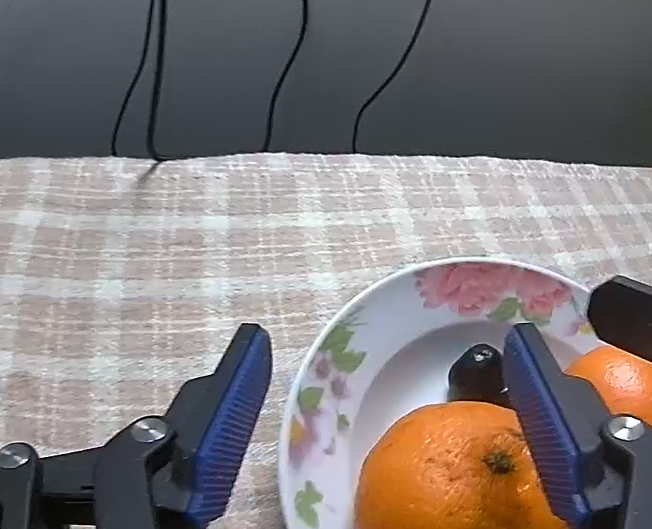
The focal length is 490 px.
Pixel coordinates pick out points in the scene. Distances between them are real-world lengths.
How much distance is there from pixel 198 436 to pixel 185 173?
196mm

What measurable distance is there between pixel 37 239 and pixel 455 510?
208mm

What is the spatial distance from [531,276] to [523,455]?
0.104 meters

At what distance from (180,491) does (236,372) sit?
0.032 meters

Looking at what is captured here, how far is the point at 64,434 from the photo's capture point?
16.1 cm

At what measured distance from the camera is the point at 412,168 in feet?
0.954

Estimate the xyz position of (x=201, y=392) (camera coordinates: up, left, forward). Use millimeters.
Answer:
(-26, 25, 93)

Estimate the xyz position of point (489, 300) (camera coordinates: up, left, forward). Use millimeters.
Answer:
(-17, -70, 205)

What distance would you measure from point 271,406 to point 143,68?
285 mm

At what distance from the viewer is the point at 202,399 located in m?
0.092

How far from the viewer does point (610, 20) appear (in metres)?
0.364

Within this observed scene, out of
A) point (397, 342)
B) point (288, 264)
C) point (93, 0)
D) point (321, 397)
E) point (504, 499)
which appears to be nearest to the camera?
point (504, 499)

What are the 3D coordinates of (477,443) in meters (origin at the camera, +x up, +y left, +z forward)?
(-0.051, -0.040, 0.126)

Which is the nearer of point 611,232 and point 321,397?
point 321,397

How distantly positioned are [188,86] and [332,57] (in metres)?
0.120

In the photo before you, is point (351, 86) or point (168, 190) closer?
point (168, 190)

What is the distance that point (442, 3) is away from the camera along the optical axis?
342 mm

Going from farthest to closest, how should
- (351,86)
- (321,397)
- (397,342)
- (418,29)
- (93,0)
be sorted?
(351,86) → (418,29) → (93,0) → (397,342) → (321,397)

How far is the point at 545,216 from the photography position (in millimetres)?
286

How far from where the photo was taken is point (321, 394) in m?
0.162

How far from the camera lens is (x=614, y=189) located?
1.052 feet

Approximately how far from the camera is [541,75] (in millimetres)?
410

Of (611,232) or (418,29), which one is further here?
(418,29)
